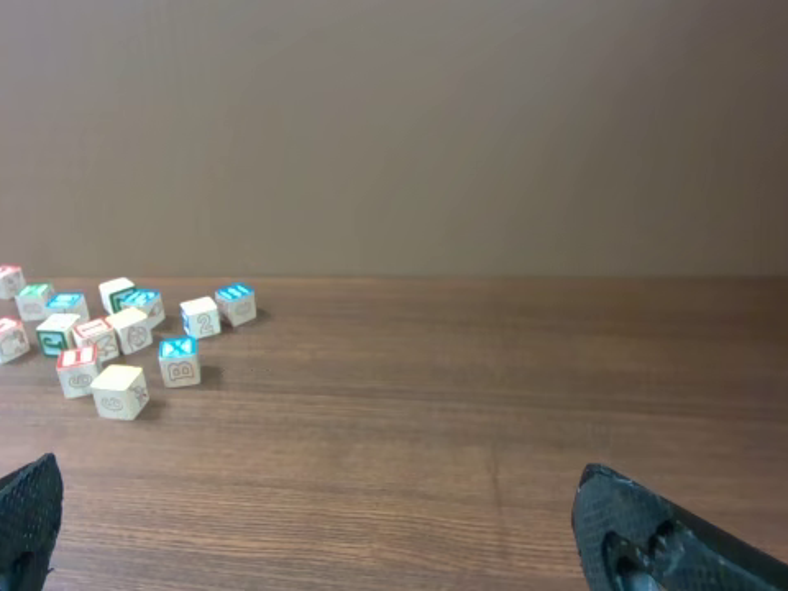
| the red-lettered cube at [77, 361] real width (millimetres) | 33 |
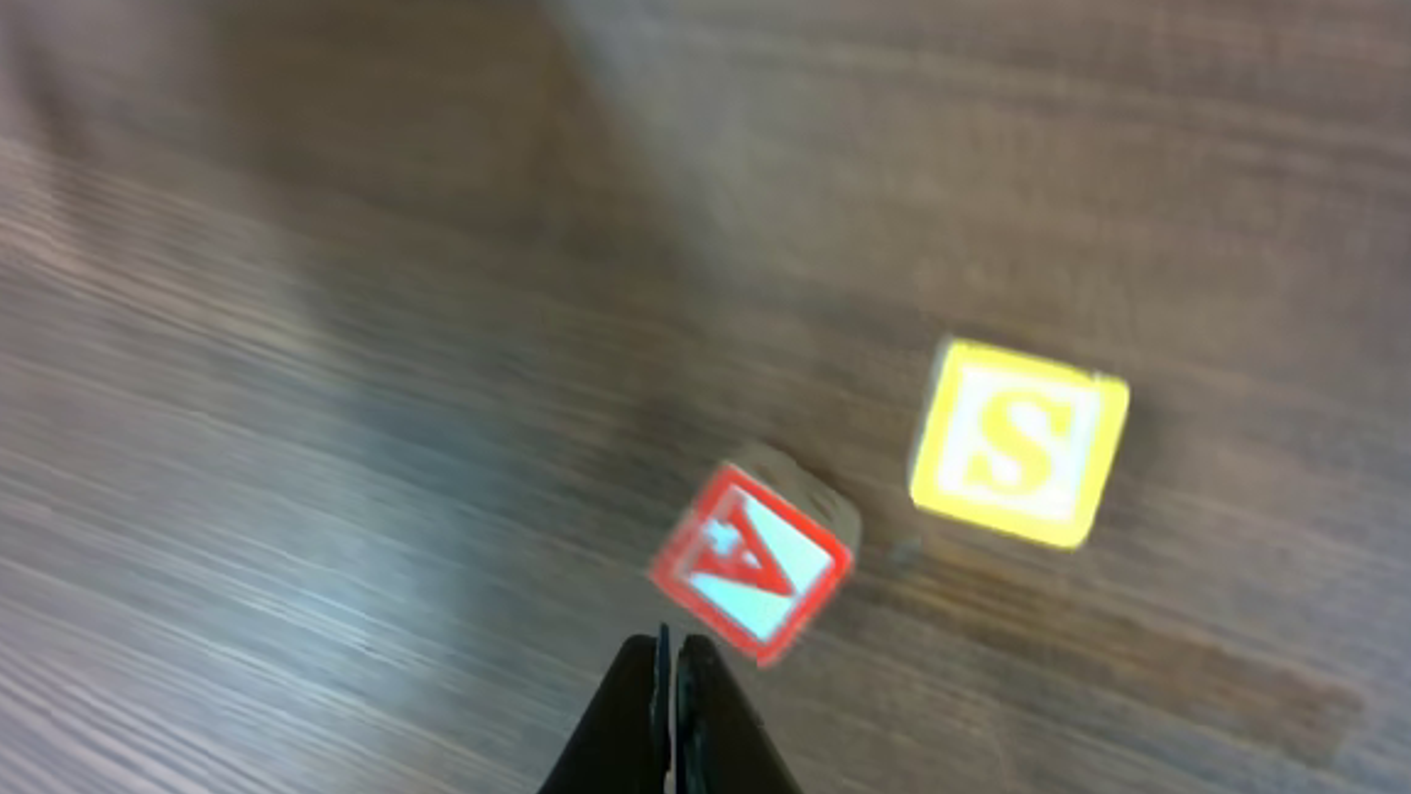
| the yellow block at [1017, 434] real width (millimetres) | 30 |
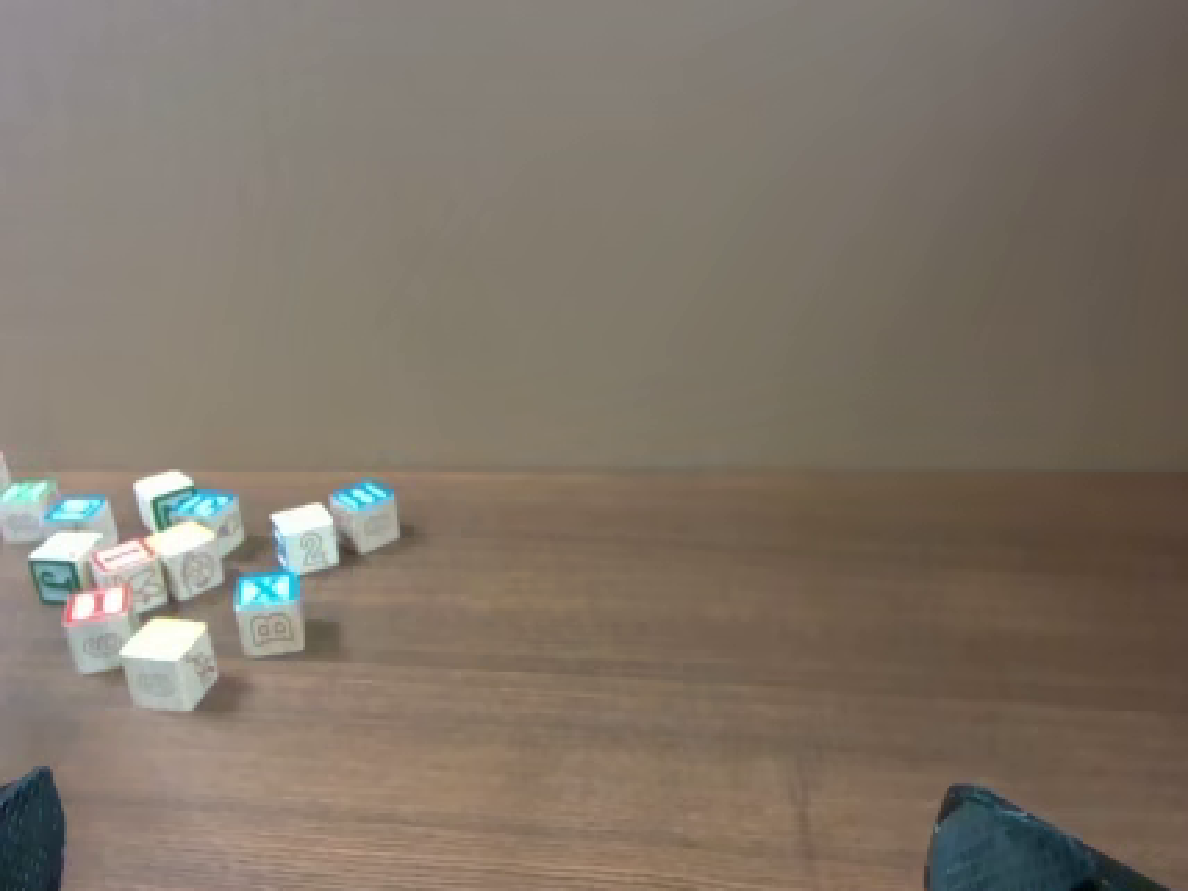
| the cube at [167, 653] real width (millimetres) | 40 |
